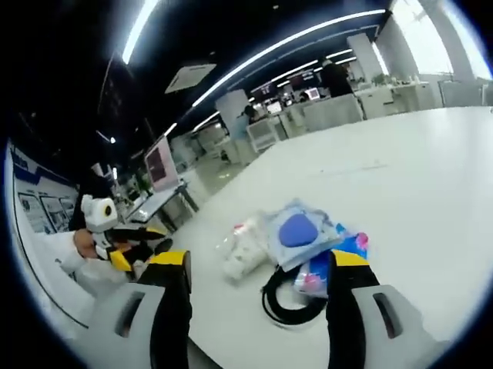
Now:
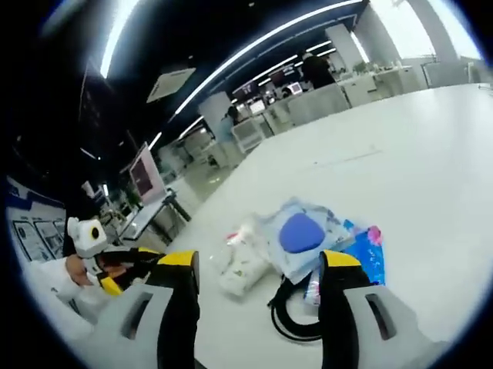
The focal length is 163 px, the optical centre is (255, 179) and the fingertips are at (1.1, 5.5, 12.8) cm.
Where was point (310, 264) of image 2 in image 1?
[301, 258]
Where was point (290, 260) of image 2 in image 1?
[285, 252]
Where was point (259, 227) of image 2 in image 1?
[262, 222]
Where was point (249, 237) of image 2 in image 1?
[252, 229]
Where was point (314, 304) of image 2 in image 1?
[300, 291]
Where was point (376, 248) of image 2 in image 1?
[361, 252]
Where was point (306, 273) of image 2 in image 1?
[296, 264]
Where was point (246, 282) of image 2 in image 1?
[245, 267]
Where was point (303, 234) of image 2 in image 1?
[299, 232]
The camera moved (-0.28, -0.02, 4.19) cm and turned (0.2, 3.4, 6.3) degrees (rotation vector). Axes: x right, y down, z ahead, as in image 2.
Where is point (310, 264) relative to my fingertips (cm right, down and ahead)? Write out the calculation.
Same point in image 1: (301, 258)
Lens distortion: too large to triangulate
Estimated depth ≈ 19.1 cm
Right of the camera ≈ 7.4 cm
Down from the camera ≈ 11.7 cm
Offset = (right, down, depth) − fingertips = (7.4, 11.7, 19.1) − (1.1, 5.5, 12.8) = (6.3, 6.2, 6.3) cm
Would closing now pinch that exact spot? no
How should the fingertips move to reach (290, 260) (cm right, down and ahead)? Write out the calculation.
Same point in image 1: (285, 252)
Lens distortion: too large to triangulate
Estimated depth ≈ 23.0 cm
Right of the camera ≈ 5.4 cm
Down from the camera ≈ 12.8 cm
Offset = (right, down, depth) − fingertips = (5.4, 12.8, 23.0) − (1.1, 5.5, 12.8) = (4.3, 7.3, 10.2) cm
Would closing now pinch that exact spot? no
